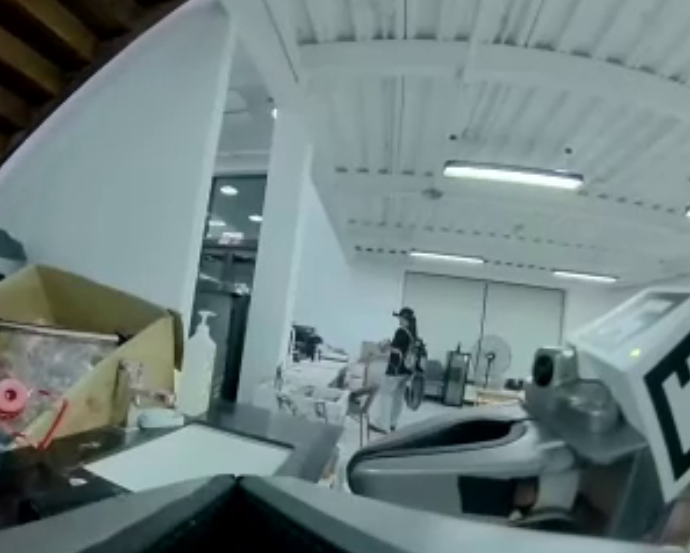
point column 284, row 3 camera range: 1.69 metres
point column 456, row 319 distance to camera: 5.59 metres
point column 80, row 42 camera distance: 1.30 metres
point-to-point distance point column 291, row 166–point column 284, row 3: 1.01 metres
